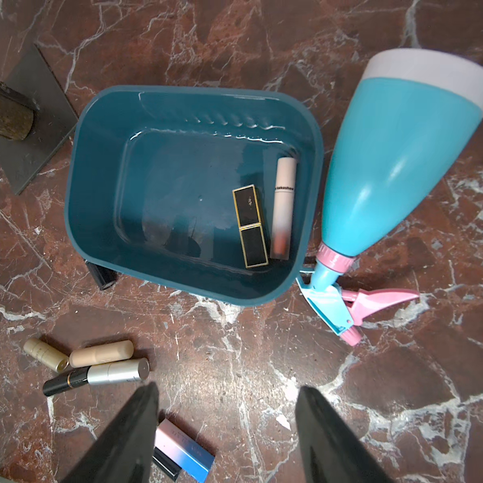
1. To grab the pale pink tube, should the gripper head right or left in the camera's view?
Right.
2. Would a rule saying the gripper must be to the right of the pale pink tube, in the camera's view, be satisfied?
No.
